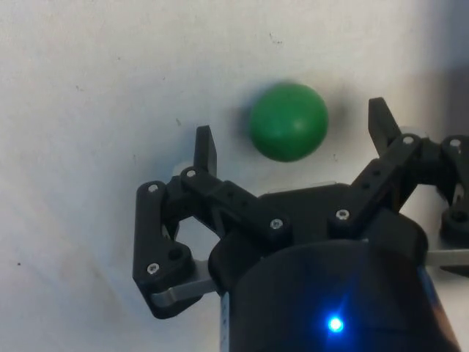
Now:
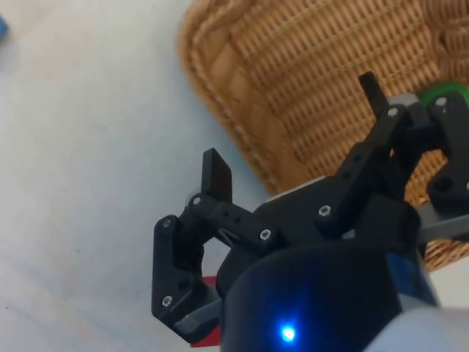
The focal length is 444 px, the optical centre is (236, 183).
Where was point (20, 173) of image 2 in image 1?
[130, 81]
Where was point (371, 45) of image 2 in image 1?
out of view
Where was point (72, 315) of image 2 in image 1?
[108, 289]
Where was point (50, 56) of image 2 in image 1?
out of view
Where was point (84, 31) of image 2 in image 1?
out of view
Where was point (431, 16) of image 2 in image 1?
out of view
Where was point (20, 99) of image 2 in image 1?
out of view
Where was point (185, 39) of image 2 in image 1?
out of view
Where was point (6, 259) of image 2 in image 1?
[52, 199]
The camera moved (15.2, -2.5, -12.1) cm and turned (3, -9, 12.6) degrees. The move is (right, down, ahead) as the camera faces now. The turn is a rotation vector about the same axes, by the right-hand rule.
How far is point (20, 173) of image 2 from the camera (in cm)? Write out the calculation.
In image 1: (130, 81)
Lens distortion: small
Corrected for the turn = (130, 81) rotated by (-3, 9, -12.6) degrees = (185, 125)
Parallax in x = 185 − 20 = 165 px
Pixels from centre = 185 − 236 = -51 px
Depth = (focal length × move right − pixels from centre × move ahead) ÷ parallax = (444 × 15.2 − (-51) × (-12.1)) ÷ 165 = (6748.8 − 617.1) ÷ 165 = 6131.7 ÷ 165 = 37.2 cm
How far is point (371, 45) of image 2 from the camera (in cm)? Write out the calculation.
In image 1: out of view, so can't triangulate
Estimated depth ≈ 32.7 cm
